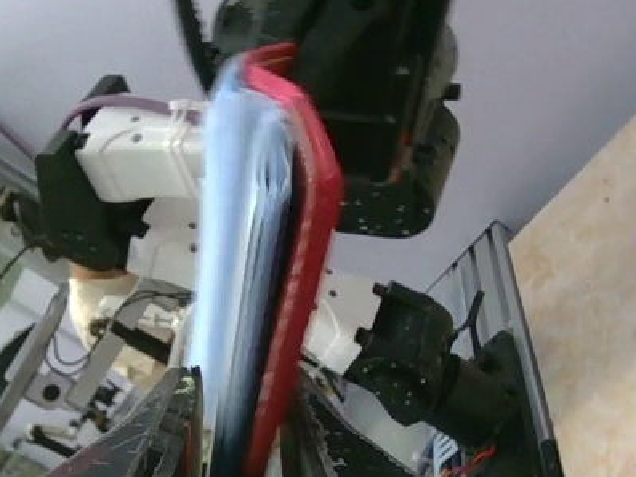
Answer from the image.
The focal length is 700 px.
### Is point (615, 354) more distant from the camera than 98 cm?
no

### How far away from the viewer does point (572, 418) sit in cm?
51.7 cm

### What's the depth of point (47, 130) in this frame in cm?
83.9 cm

